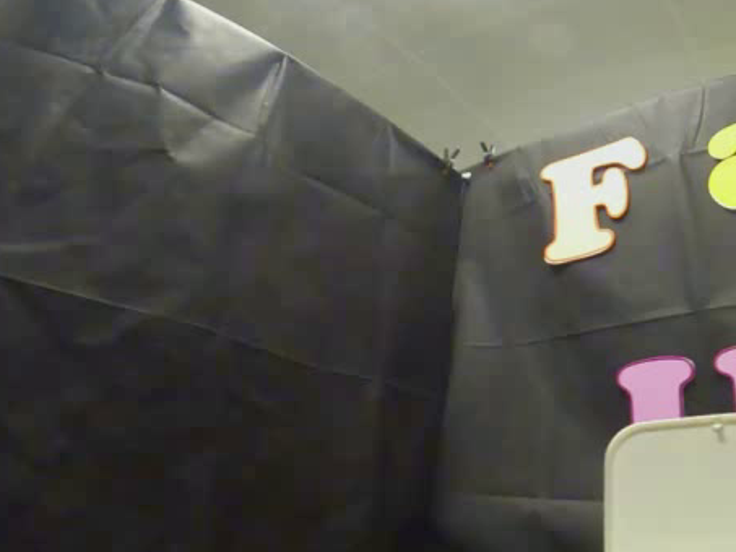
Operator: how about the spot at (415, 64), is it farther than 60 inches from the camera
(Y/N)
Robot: Y
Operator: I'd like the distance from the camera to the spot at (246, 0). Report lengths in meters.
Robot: 1.738 meters
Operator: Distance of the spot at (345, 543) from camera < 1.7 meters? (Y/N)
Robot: Y
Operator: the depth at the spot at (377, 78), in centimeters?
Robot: 201.9 centimeters
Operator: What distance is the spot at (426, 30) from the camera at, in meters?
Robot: 1.954 meters
